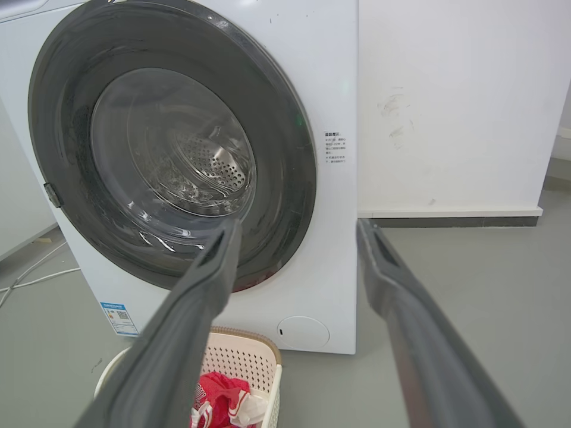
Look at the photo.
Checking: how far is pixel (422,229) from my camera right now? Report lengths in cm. Approx. 110.7cm.
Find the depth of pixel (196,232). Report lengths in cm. Approx. 58.5cm.
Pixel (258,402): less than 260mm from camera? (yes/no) No.
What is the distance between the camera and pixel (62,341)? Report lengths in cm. Approx. 81.3cm.
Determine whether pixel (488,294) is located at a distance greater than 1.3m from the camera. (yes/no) No.
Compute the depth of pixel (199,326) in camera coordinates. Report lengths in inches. Approx. 3.0in.
